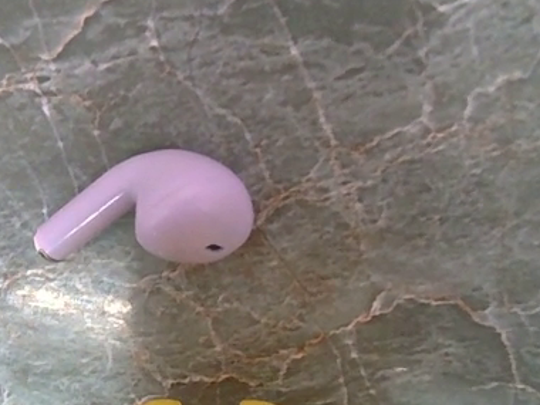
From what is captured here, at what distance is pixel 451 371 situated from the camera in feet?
0.284

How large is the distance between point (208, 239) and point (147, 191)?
10 millimetres

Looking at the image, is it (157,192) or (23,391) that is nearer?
(157,192)

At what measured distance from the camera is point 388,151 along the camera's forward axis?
77 mm

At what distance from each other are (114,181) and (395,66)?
0.132 ft

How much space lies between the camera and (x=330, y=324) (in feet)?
0.281

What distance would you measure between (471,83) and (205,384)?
0.060m

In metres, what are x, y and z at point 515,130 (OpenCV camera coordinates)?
(0.032, -0.009, 0.075)

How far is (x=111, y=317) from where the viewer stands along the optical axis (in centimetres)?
8.8

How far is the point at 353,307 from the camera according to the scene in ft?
0.277

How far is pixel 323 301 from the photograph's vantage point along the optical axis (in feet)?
0.278

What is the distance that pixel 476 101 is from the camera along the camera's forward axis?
74mm

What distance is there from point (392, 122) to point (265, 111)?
0.056ft

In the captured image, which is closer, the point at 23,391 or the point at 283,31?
the point at 283,31

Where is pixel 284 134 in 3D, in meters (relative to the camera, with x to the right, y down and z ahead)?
(0.002, -0.009, 0.077)

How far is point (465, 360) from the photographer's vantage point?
0.086 meters

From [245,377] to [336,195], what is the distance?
1.33 inches

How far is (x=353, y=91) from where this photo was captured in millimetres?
75

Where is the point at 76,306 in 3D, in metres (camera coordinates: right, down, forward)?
(-0.032, 0.017, 0.088)
